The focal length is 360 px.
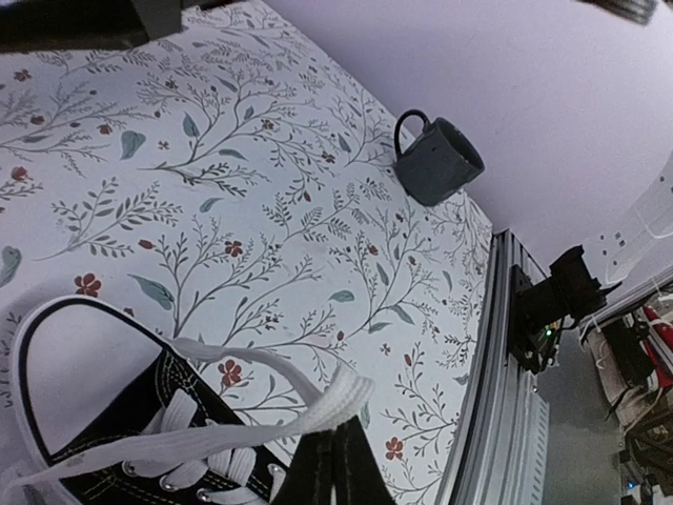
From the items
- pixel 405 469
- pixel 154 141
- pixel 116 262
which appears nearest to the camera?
pixel 116 262

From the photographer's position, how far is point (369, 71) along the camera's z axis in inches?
23.80

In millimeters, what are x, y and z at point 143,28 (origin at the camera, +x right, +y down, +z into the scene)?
(-46, -52, 67)

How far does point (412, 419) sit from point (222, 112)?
1.043 ft

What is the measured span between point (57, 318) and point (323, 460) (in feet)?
0.398

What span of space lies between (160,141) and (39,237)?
4.90 inches

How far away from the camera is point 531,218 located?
2.014ft

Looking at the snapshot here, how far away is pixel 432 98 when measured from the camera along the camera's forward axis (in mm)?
584

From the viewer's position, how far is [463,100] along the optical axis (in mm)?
563

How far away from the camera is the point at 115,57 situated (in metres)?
0.264

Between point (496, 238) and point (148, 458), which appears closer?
point (148, 458)

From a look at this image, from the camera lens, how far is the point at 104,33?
63 millimetres

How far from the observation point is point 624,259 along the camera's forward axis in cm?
30.8

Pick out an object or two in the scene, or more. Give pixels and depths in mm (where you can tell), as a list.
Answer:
- shoe (174, 400): 123 mm
- folded white lace (352, 400)
- dark grey mug (437, 161): 407 mm
- metal rail (494, 400): 328 mm

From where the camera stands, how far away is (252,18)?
48.6 centimetres

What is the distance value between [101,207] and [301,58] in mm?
412

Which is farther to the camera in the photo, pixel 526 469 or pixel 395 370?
pixel 526 469

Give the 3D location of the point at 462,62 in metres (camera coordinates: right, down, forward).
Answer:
(0.221, -0.317, 0.532)
